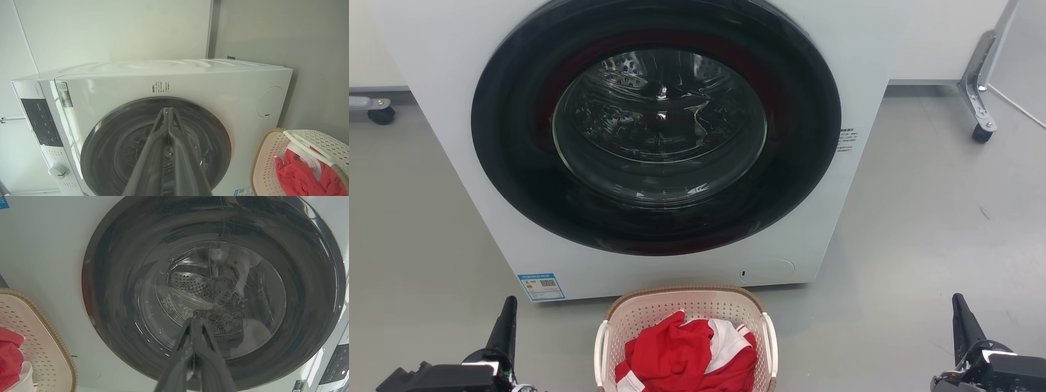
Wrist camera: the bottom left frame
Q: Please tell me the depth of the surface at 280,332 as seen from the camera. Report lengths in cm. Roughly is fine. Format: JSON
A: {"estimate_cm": 36}
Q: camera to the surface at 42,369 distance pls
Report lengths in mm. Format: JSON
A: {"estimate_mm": 450}
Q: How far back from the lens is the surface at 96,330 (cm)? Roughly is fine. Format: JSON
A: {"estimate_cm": 41}
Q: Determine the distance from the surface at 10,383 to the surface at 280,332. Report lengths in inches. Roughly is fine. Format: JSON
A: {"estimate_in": 22}
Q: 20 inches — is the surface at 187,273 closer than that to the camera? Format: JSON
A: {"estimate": true}
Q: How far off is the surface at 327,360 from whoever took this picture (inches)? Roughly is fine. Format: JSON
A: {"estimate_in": 16}
